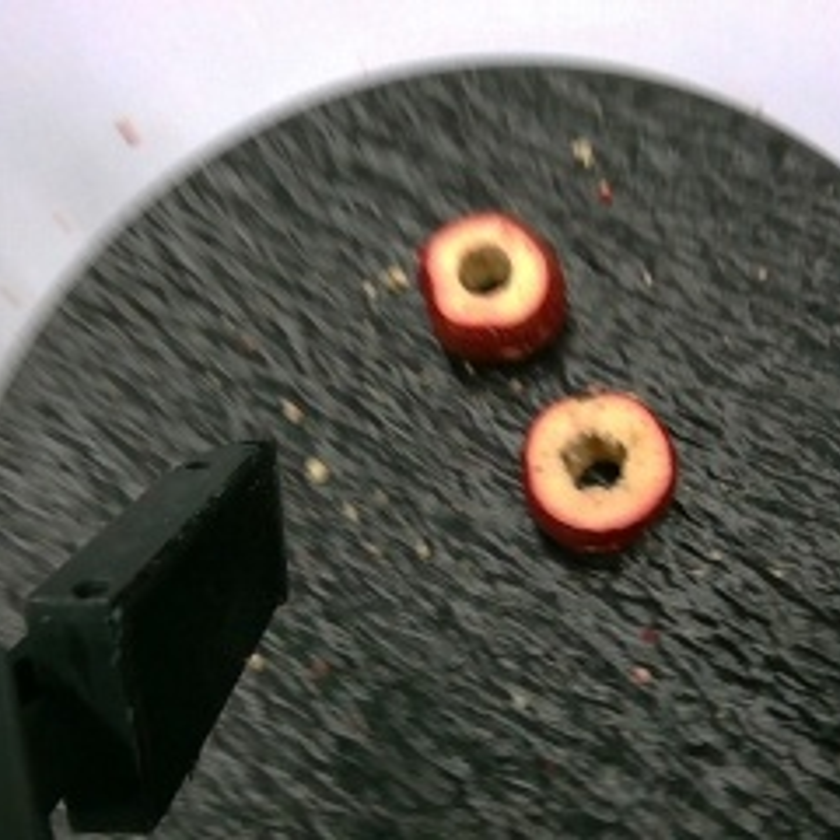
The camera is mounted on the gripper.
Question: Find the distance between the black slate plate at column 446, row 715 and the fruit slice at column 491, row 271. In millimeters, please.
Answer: 88 mm

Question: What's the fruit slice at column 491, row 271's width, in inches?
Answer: 1.0 in

